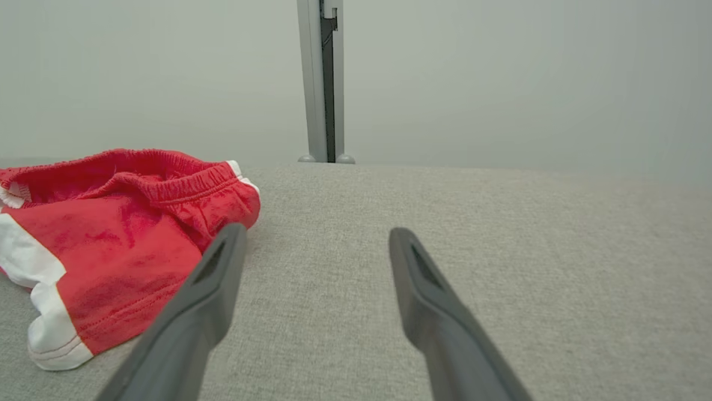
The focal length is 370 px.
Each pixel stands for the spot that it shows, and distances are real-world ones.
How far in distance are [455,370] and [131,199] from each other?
255mm

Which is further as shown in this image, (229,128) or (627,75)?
(229,128)

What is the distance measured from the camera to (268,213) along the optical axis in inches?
12.18

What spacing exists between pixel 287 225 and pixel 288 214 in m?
0.017

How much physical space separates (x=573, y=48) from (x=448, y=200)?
0.426 meters

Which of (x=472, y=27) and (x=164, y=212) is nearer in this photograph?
(x=164, y=212)

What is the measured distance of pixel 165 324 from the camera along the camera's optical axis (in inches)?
2.74

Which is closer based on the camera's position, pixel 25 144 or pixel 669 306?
pixel 669 306

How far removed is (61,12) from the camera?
2.050 ft

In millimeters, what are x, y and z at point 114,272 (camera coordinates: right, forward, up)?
(-133, 188, -39)

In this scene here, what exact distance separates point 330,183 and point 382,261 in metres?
0.136

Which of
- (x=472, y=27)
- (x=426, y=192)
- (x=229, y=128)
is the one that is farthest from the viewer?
(x=229, y=128)

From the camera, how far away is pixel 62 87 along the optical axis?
696 millimetres

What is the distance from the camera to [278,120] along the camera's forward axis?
0.693m

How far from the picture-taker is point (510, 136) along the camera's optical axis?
669 millimetres

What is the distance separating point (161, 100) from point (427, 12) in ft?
1.671

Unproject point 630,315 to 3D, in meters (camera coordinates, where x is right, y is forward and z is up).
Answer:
(0.159, 0.220, -0.067)

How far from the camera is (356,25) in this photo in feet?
1.993

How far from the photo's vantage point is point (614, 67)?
59.9cm

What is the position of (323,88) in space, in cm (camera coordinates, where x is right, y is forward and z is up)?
(-6.1, 67.0, 20.4)

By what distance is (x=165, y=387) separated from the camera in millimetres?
59

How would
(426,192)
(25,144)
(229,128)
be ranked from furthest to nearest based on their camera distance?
(25,144), (229,128), (426,192)

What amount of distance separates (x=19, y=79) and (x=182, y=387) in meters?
0.968
